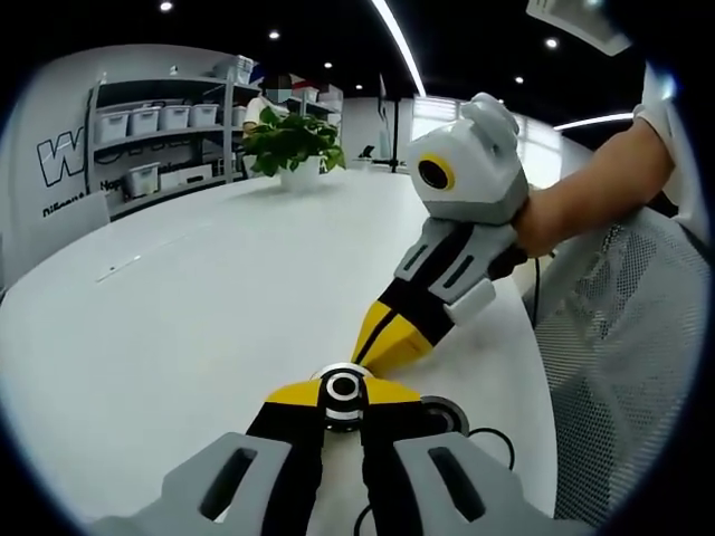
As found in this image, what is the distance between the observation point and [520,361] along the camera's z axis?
15.9 centimetres

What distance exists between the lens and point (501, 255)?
121 mm

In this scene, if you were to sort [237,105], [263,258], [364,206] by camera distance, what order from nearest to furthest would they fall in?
[263,258] < [364,206] < [237,105]

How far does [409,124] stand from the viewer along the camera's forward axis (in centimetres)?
471.9

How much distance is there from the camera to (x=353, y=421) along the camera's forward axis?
0.364ft

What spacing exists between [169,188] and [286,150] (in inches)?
73.78

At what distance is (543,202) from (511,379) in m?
0.14

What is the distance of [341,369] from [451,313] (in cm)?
7.3

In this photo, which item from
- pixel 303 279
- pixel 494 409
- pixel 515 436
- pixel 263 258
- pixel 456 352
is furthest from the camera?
pixel 263 258

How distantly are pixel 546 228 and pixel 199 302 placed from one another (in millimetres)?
326

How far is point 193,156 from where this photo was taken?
206.4 centimetres

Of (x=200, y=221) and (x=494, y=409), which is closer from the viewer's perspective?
(x=494, y=409)

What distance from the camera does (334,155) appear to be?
2.251ft

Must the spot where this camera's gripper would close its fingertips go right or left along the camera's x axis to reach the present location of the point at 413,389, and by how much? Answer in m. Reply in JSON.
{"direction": "right", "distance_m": 0.039}

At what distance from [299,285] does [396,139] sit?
2.09 metres

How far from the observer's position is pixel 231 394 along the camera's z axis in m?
0.13

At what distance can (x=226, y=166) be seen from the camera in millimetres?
2033

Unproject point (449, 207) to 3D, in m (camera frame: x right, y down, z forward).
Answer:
(0.066, -0.045, 0.149)

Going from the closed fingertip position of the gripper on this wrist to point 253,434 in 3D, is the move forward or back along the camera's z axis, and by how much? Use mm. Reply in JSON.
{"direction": "back", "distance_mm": 57}

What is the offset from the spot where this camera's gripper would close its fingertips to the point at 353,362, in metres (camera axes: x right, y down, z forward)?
(-0.003, 0.002, 0.036)

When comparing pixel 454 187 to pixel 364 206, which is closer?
pixel 454 187

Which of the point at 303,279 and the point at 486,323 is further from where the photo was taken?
the point at 303,279

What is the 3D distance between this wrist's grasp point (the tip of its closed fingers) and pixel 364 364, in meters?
0.03

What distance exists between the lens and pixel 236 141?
2390 millimetres

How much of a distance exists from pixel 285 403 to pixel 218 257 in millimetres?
290

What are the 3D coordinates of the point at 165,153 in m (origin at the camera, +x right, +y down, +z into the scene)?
(-2.006, -1.280, 1.691)

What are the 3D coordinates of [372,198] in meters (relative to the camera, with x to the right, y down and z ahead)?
(0.061, -0.232, 0.711)
